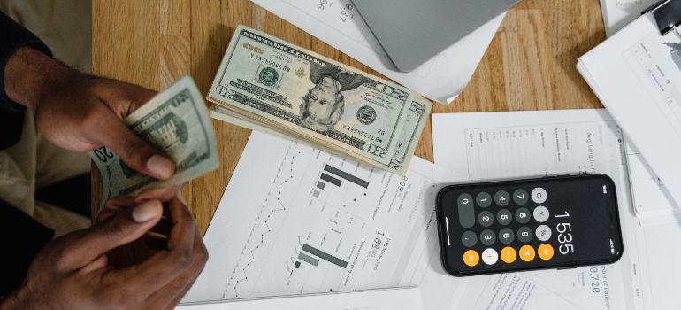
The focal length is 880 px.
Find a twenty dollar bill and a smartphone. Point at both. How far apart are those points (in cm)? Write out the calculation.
Twenty dollar bill: pixel (317, 100), depth ≈ 68.8 cm
Smartphone: pixel (529, 224), depth ≈ 69.1 cm
Offset in the image plane ≈ 19.2 cm
Depth offset = 69.1 − 68.8 = 0.3 cm
Total distance = √(offset in the image plane² + depth offset²) = √(19.2² + 0.3²) = 19.2 cm
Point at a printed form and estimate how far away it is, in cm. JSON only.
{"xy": [321, 227], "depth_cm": 69.0}
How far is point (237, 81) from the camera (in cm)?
68.0
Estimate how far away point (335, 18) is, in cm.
69.3
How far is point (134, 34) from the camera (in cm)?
68.0
